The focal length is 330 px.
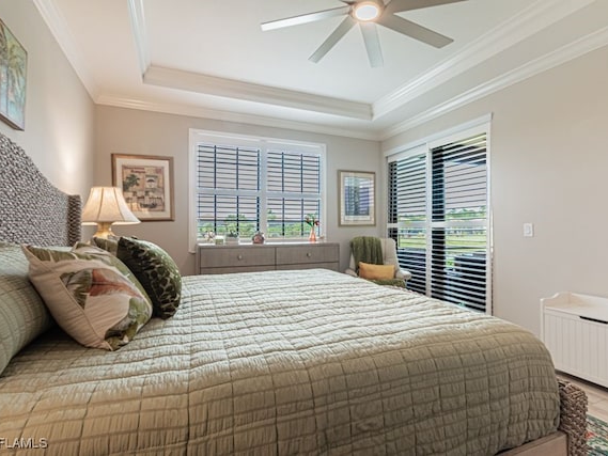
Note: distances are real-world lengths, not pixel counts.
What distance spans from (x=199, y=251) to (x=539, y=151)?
131 inches

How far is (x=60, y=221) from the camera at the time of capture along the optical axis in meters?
2.24

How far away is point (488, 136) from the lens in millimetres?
3216

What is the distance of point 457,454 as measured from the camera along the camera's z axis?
999mm

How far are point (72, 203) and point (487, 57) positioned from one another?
3.44 meters

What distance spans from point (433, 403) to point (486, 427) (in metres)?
0.24

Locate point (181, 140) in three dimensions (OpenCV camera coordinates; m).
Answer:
(-1.40, -1.00, 3.85)

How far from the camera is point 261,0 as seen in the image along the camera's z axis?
7.47ft

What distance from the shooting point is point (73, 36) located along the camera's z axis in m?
2.48

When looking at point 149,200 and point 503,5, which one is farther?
point 149,200

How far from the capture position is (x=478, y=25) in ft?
8.07

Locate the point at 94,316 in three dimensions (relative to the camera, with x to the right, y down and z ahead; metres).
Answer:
(-0.64, 0.27, 1.04)

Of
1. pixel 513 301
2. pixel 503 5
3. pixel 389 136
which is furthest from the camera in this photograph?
pixel 389 136

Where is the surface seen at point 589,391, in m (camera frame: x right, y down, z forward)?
(1.91, 1.09, 2.16)

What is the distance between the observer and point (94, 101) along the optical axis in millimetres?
3491

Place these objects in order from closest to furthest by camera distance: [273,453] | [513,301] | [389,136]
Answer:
[273,453] < [513,301] < [389,136]

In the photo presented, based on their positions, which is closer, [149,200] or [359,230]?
[149,200]

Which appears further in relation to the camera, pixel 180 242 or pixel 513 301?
pixel 180 242

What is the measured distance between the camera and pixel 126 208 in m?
2.79

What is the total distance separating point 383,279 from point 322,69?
2.34 m

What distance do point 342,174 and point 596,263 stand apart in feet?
9.71

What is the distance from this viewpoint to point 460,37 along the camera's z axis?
2641mm

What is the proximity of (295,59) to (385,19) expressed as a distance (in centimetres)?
121
